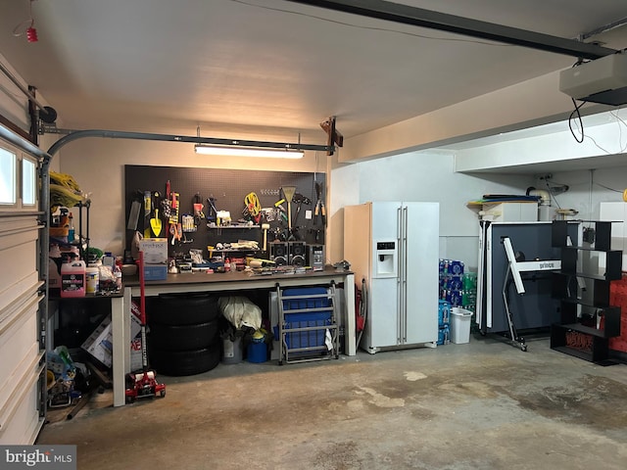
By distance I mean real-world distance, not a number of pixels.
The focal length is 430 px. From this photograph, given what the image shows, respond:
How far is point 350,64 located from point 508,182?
5.42m

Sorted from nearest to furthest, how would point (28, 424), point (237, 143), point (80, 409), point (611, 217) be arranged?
point (28, 424) < point (80, 409) < point (237, 143) < point (611, 217)

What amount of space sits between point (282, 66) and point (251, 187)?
2703mm

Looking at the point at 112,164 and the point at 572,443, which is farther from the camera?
the point at 112,164

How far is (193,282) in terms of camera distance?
14.3ft

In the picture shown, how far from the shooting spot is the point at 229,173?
5391 millimetres

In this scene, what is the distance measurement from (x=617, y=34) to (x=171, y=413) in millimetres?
4058

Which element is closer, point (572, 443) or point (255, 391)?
point (572, 443)

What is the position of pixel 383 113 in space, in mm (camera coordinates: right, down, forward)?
(687, -1196, 4203)

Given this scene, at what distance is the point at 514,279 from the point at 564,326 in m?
0.82

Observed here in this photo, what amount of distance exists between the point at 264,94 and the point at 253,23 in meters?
1.33

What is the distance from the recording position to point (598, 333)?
502 cm

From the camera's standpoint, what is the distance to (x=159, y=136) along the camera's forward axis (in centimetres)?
416

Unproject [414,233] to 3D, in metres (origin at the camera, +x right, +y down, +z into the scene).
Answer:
(1.27, -0.02, 5.36)

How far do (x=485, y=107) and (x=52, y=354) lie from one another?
14.1ft

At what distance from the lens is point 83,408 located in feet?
12.0

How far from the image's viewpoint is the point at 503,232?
19.4 ft

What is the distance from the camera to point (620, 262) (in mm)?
5062

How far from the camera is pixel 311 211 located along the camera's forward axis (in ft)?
18.9

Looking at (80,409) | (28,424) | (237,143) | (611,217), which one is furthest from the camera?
(611,217)

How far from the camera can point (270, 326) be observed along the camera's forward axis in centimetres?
495

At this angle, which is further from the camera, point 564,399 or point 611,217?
point 611,217

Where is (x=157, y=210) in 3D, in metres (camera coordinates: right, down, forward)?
(-1.85, -0.30, 5.06)
